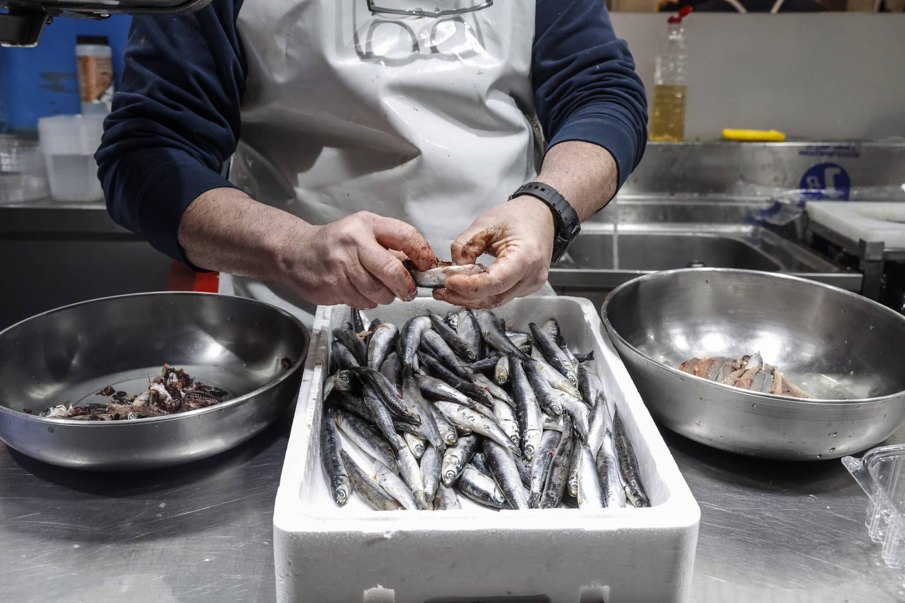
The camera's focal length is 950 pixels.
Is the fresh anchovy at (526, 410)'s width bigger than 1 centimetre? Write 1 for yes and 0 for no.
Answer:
1
